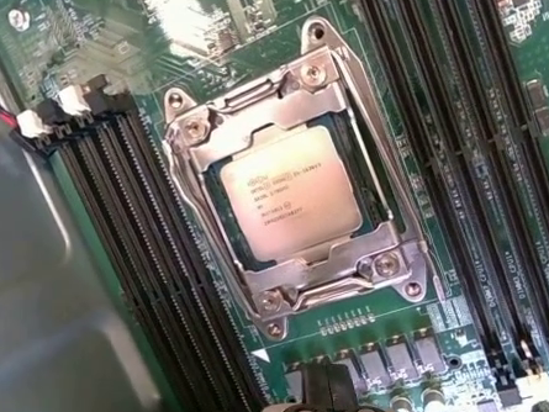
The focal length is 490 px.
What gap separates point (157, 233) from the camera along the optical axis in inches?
7.59

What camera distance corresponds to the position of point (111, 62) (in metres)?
0.189

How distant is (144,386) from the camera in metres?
0.211

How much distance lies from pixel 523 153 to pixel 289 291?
0.305 feet

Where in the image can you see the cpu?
(280, 196)

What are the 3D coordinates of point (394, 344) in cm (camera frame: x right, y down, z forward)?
(4.4, 5.1, 17.3)

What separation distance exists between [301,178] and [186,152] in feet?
0.149

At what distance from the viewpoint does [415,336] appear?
0.172 m

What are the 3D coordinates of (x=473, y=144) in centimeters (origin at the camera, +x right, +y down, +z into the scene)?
(6.4, -2.0, 15.7)

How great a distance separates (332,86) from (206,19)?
52 mm

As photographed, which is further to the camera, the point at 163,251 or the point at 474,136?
the point at 163,251

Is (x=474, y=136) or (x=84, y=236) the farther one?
(x=84, y=236)

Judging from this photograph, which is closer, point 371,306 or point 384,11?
point 384,11

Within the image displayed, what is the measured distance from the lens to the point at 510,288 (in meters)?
0.161

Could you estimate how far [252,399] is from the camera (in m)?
0.196

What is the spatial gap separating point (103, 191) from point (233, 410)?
0.105 m

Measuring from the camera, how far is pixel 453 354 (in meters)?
0.175

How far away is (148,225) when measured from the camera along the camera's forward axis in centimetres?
19.4
